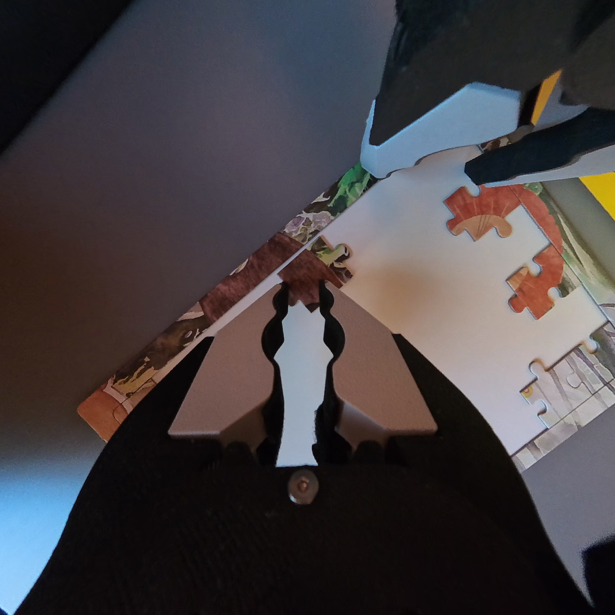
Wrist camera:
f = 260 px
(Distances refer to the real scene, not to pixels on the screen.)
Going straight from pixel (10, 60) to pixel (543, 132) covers 0.253 m.
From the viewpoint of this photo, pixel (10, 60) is 0.131 m away.
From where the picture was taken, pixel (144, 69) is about 0.146 m away.
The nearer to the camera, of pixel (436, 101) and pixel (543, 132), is pixel (436, 101).
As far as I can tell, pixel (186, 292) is 0.159 m from the camera.
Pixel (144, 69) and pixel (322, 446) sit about 0.249 m from each other.
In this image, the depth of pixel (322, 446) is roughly 0.169 m.
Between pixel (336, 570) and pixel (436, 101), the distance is 0.096 m.
